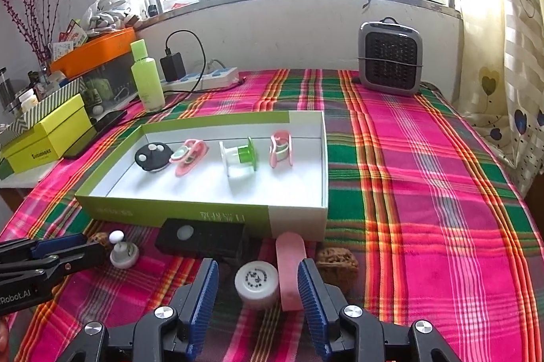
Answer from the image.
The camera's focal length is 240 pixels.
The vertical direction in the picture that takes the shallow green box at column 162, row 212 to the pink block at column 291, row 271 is down.
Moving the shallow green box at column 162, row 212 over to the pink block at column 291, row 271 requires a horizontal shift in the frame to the right.
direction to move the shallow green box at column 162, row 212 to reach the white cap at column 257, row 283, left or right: right
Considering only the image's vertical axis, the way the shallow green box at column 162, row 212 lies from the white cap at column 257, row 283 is up.
